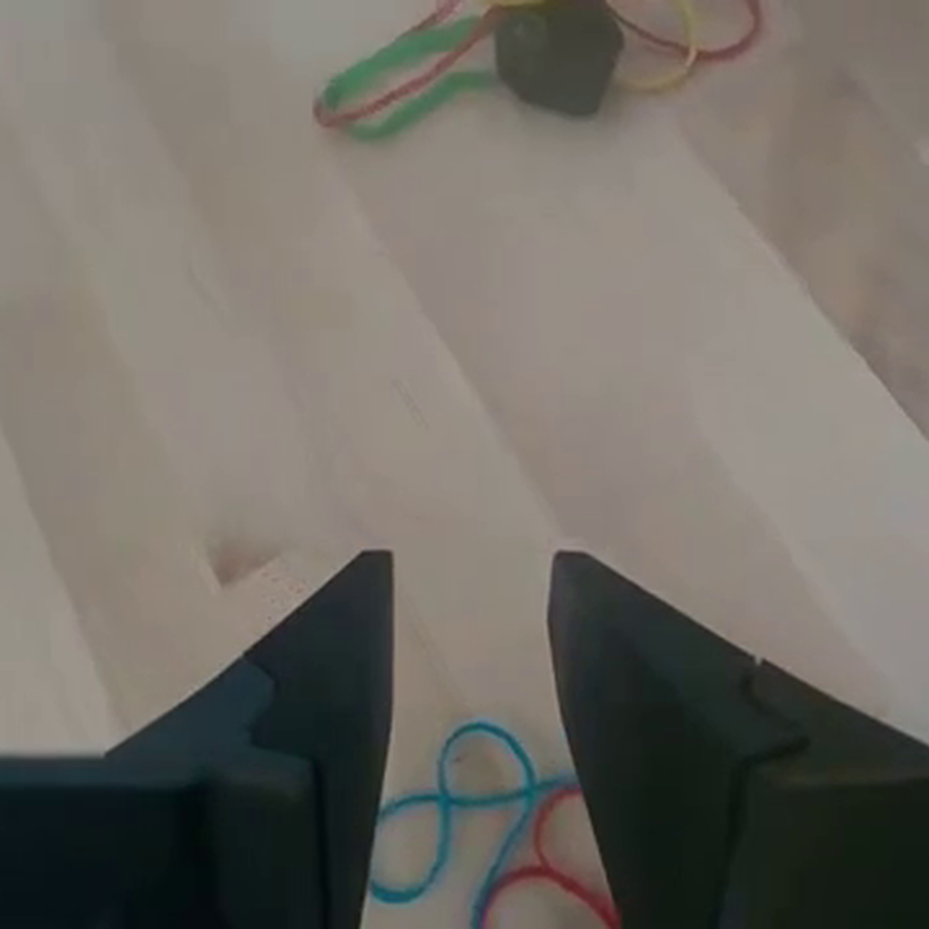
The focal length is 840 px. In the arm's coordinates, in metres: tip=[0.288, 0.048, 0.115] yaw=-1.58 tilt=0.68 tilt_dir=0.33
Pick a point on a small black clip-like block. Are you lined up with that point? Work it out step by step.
Small black clip-like block: pixel (558, 39)
Spot straight below the gripper: (549, 651)
Offset right in the image ≈ 0.013 m
Offset up in the image ≈ 0.172 m
Image right, in the arm's axes = (cos(yaw), sin(yaw)) = (cos(-1.58), sin(-1.58)) = (-0.009, -1.000)
Image up, in the arm's axes = (-sin(yaw), cos(yaw)) = (1.000, -0.009)
Move = offset right · image right + offset up · image up = 0.013 · (-0.009, -1.000) + 0.172 · (1.000, -0.009) = (0.172, -0.015) m
Target = tip + move = (0.288, 0.048) + (0.172, -0.015) = (0.460, 0.033) m
Length of the move = √(0.172² + (-0.015)²) = 0.173 m
Lined up (within 0.02 m)? 0.173 ≥ 0.02, so no
